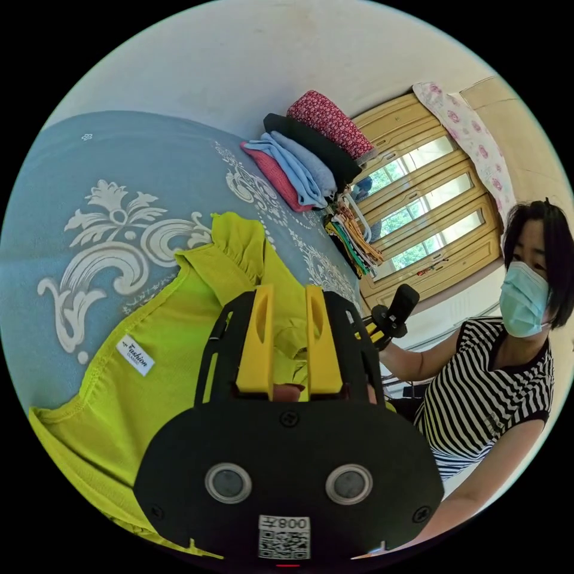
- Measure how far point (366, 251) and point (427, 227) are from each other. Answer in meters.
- about 1.026 meters
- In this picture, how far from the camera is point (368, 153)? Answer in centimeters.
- about 45.1 centimeters
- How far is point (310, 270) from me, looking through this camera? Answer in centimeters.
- about 53.4 centimeters
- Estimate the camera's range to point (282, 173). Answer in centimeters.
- about 53.9 centimeters
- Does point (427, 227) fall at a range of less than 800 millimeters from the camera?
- no
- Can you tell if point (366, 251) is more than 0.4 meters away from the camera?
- yes
